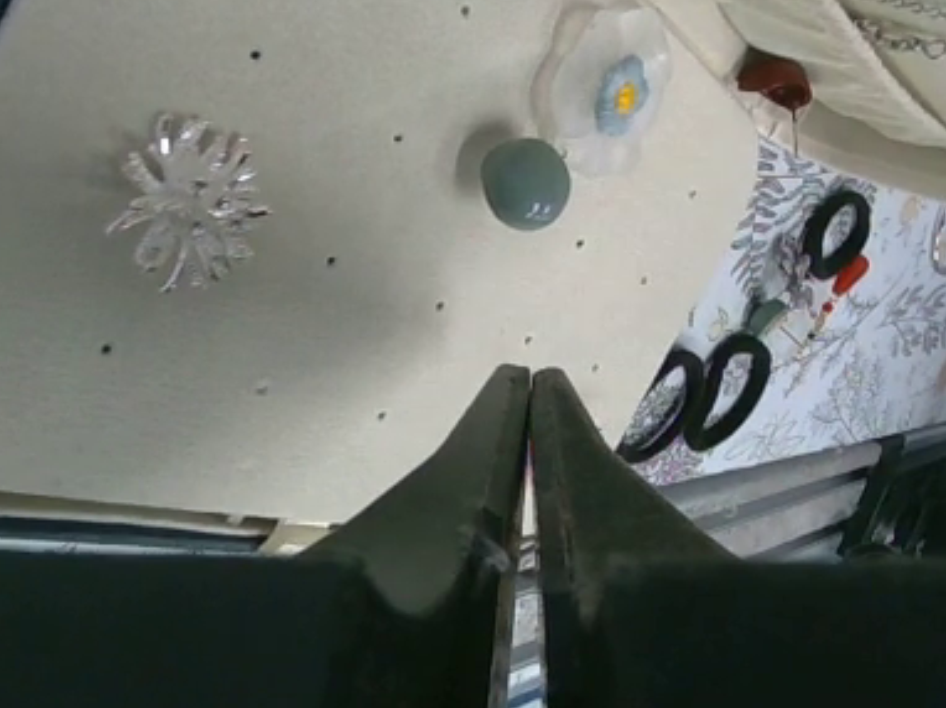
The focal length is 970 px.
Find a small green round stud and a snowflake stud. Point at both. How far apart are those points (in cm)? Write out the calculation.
Small green round stud: at (526, 181), depth ≈ 14.8 cm
Snowflake stud: at (191, 177), depth ≈ 11.7 cm
Gap in the image plane ≈ 4.0 cm
Depth gap = 14.8 - 11.7 = 3.1 cm
Straight-line distance = √(gap in the image plane² + depth gap²) = √(4.0² + 3.1²) = 5.1 cm
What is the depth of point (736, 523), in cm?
37.4
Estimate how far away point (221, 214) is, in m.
0.12
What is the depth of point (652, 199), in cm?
18.9
